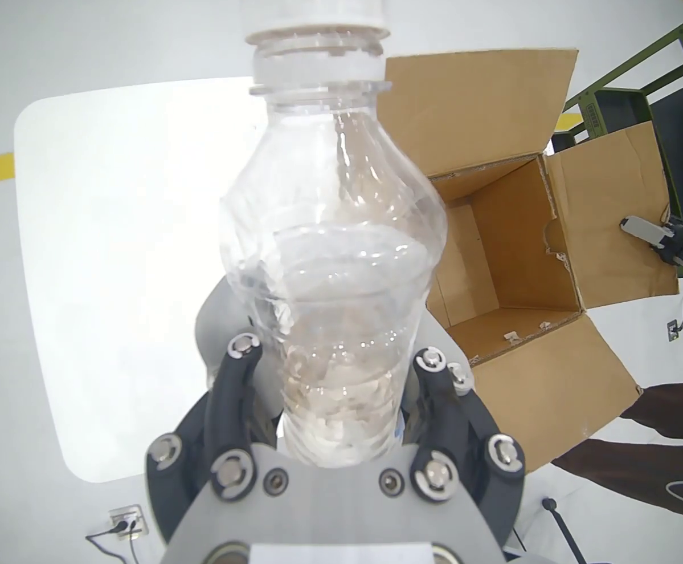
### i need the depth for the surface at 578,220
Measure in centimeters.
35.5cm.

### Let me know the depth of the surface at 144,138. Measure in centimeters.
41.0cm.

### Need to know the nearer one: the surface at 227,404 or the surface at 583,514.
The surface at 227,404.

### Roughly how far is the surface at 578,220 from the surface at 583,514 in the actual scene (centimeters)?
192.4cm.

### What depth would a depth sensor at the camera report for the surface at 245,376 (centimeters)?
8.3cm.

### How far back is the surface at 628,294 relative to the surface at 277,92, as seen by the camera (centimeters)?
27.1cm.

### Measure the surface at 628,294 to the surface at 245,376, straight line. Measure in centimeters.
47.6cm.

